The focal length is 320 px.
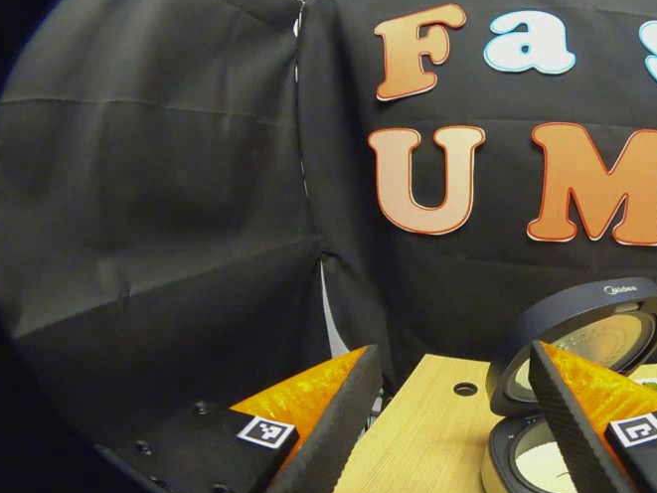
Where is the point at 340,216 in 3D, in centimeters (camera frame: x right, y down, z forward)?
(3.7, -10.7, 100.4)

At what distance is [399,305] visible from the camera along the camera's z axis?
3.297 ft

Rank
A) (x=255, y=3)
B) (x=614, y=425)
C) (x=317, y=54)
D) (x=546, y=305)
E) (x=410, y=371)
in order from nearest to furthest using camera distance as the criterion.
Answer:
(x=614, y=425) → (x=546, y=305) → (x=255, y=3) → (x=317, y=54) → (x=410, y=371)

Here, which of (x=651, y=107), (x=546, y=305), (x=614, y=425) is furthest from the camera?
(x=651, y=107)

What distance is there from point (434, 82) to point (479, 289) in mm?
647

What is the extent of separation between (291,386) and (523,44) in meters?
0.880

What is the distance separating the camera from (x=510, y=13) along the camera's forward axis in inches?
20.19

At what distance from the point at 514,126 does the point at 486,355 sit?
0.734 meters

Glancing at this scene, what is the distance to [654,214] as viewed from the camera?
16.66 inches

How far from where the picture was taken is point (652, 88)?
1.137 ft

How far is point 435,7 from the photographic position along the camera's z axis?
0.629 metres

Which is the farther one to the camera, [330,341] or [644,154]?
[330,341]

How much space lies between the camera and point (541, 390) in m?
0.105

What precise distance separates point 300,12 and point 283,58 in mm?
278

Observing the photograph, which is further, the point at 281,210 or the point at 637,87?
the point at 281,210

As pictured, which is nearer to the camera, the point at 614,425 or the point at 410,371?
the point at 614,425

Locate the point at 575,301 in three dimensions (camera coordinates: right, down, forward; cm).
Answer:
(20.7, 6.3, 21.0)

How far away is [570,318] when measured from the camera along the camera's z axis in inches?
8.01

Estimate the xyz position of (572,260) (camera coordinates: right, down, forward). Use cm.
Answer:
(55.6, 5.4, 58.0)

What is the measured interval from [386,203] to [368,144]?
0.666 ft

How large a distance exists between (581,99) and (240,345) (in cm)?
108.5

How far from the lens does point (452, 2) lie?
596 mm

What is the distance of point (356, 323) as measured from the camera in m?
1.106
